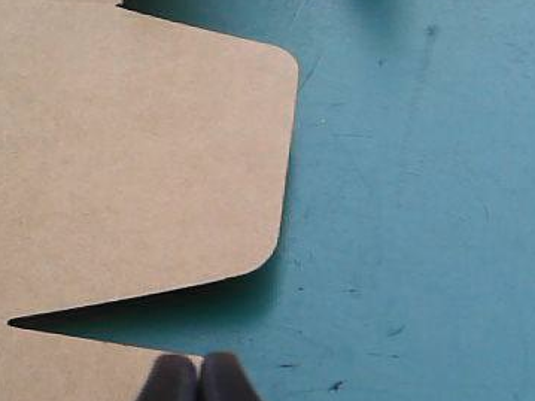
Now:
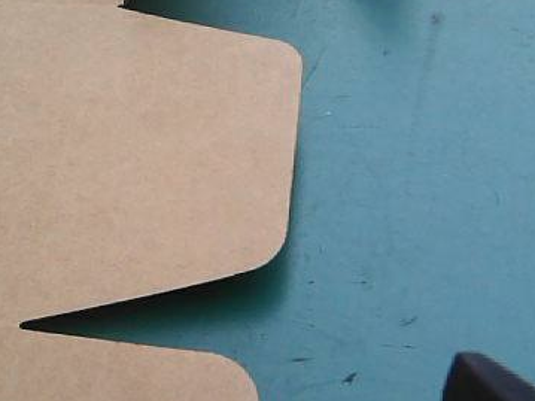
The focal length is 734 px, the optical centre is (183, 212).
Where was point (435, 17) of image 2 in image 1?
[431, 29]
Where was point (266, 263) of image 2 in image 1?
[256, 267]
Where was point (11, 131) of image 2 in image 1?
[4, 127]
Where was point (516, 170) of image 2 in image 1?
[506, 184]
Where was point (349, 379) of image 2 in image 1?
[335, 387]
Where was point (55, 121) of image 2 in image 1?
[50, 118]
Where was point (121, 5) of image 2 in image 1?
[119, 4]
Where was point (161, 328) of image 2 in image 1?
[150, 330]
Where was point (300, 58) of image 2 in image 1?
[296, 65]
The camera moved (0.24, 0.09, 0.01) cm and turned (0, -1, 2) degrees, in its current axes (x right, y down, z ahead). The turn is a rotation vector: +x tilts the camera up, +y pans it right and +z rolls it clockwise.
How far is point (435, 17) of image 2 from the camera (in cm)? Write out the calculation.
Same point in image 1: (431, 29)
Lens distortion: small
Without the rotation = (431, 29) rotated by (0, 1, -2) degrees = (439, 19)
Parallax in x = 439 − 435 = 4 px, too small to triangulate
Depth ≈ 39.0 cm
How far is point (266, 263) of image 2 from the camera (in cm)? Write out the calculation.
Same point in image 1: (256, 267)
Lens distortion: small
Without the rotation = (256, 267) rotated by (0, 1, -2) degrees = (271, 264)
Parallax in x = 271 − 266 = 5 px, too small to triangulate
Depth ≈ 29.4 cm
